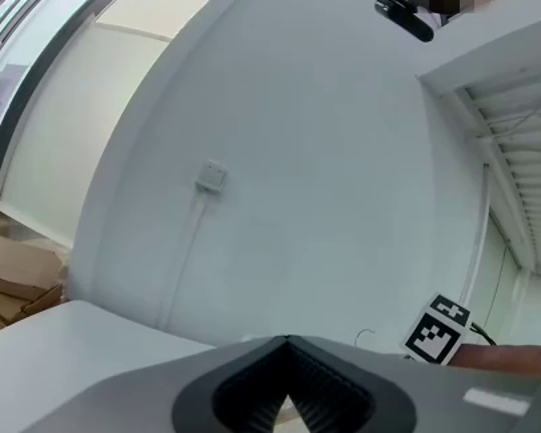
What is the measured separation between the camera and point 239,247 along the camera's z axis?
683 mm

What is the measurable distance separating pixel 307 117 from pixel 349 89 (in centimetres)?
30.2

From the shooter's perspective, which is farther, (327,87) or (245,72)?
(327,87)

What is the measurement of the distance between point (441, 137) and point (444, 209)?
49.8cm

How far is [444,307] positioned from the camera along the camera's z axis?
0.186 metres

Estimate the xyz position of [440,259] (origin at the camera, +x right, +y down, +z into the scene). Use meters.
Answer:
(1.115, 0.257, 1.036)

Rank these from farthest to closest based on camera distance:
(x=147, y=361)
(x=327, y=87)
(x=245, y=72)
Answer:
(x=327, y=87) → (x=245, y=72) → (x=147, y=361)

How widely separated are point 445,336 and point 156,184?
0.776 metres

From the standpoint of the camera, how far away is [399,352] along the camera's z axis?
36.10 inches

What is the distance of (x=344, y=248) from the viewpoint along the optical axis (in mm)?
795

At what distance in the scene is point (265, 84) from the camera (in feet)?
2.356

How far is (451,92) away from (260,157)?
143.2 cm

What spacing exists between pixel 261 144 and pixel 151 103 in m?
0.409

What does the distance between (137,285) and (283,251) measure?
1.704ft

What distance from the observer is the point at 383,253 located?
0.860 m

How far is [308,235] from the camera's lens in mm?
751

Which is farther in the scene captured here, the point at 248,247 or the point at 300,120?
the point at 300,120

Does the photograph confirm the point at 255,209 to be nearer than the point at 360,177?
Yes

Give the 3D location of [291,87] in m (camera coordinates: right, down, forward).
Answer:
(0.074, -0.522, 0.745)

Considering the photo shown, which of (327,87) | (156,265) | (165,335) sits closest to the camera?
(165,335)

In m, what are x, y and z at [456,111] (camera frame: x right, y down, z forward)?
(1.405, -0.874, 1.116)

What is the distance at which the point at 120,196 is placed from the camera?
0.583 metres

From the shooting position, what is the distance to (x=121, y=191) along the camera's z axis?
23.02 inches
